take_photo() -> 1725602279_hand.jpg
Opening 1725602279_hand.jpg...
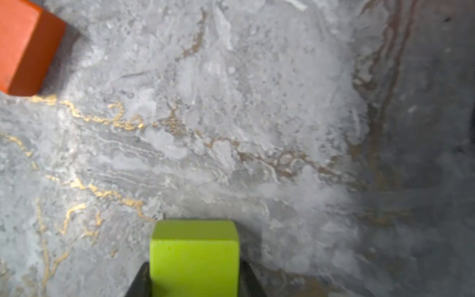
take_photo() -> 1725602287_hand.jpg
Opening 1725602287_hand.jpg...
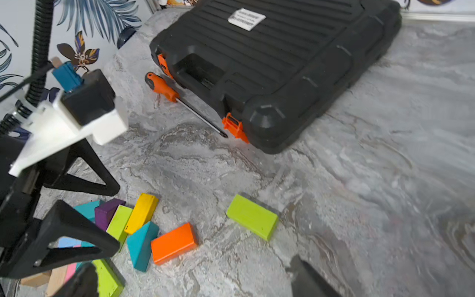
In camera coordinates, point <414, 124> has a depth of 367 millimetres.
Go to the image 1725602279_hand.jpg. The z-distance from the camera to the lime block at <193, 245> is 78 millimetres.
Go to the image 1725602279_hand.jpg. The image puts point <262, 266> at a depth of 102 millimetres.
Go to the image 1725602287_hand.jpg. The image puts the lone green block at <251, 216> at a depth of 328 millimetres.
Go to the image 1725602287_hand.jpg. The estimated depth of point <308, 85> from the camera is 342 millimetres.
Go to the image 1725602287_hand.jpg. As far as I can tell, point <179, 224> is 358 millimetres from the camera.
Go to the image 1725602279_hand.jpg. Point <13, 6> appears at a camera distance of 64 millimetres.
